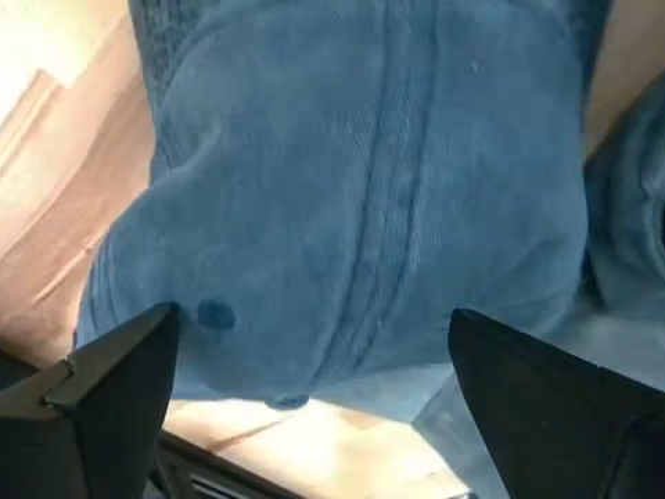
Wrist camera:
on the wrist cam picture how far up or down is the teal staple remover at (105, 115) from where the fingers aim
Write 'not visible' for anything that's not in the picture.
not visible
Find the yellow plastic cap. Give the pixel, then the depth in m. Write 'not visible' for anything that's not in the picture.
not visible
